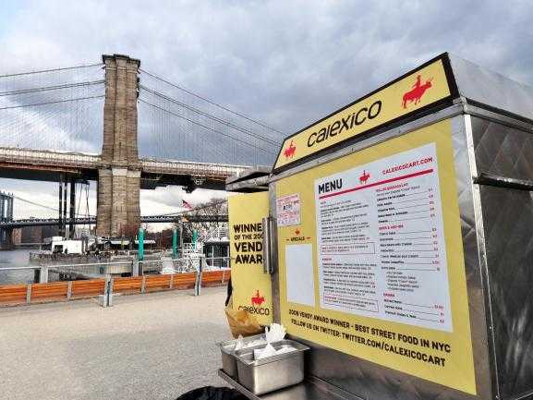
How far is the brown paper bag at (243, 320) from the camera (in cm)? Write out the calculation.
Edges: (229, 327), (263, 327)
Actual span ≈ 31.5 cm
Span in the image = 263 - 229 = 34 px
Focal length ≈ 350 px
Distance = focal length * actual span / span in the image = 350 * 31.5 / 34 = 324.3 cm
